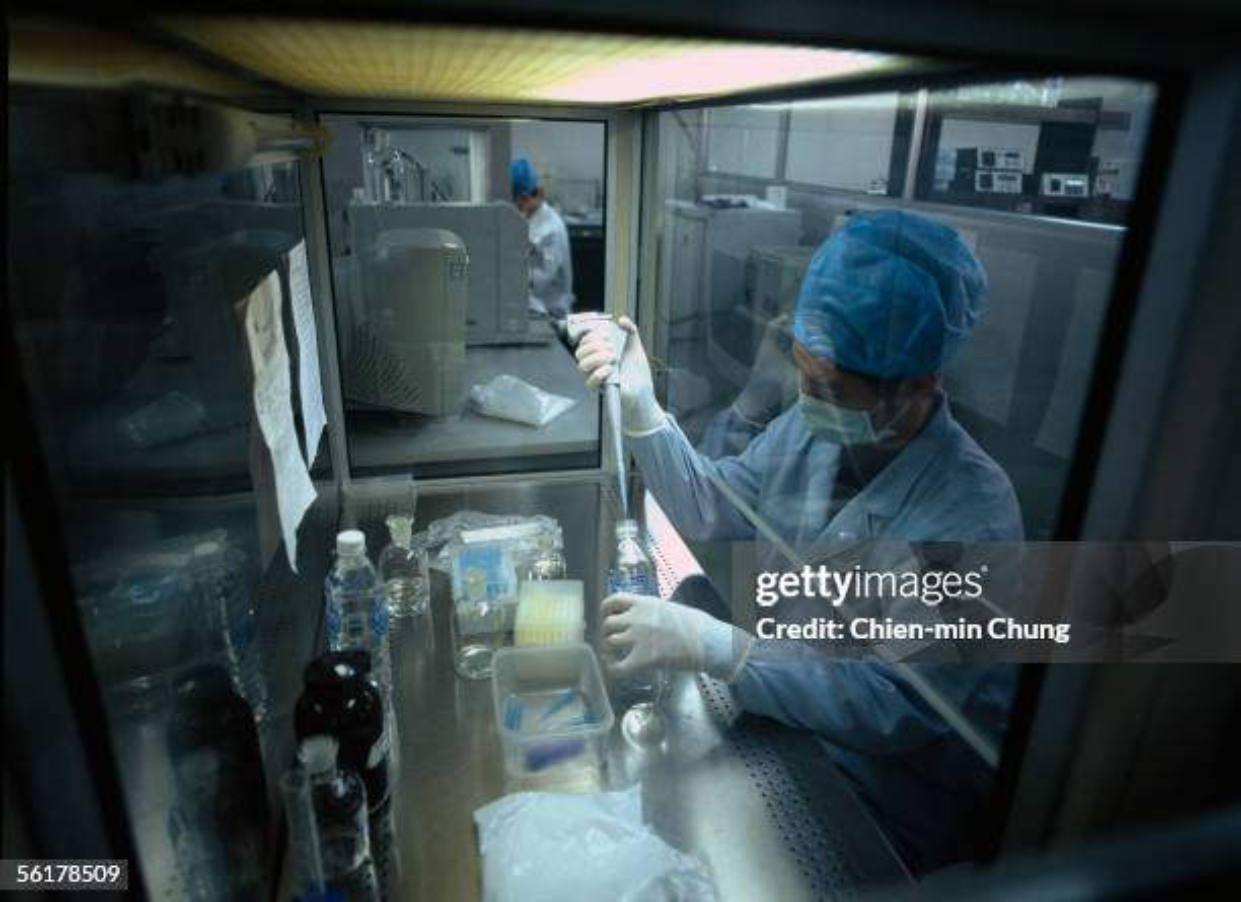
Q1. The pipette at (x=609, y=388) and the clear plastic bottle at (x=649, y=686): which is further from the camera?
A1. The pipette

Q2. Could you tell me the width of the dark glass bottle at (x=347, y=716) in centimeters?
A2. 7.2 cm

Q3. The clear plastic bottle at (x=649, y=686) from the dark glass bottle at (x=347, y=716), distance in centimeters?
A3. 33.3 cm

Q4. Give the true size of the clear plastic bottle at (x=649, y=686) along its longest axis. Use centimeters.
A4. 23.3 cm

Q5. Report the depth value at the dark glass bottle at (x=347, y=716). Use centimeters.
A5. 70.0 cm

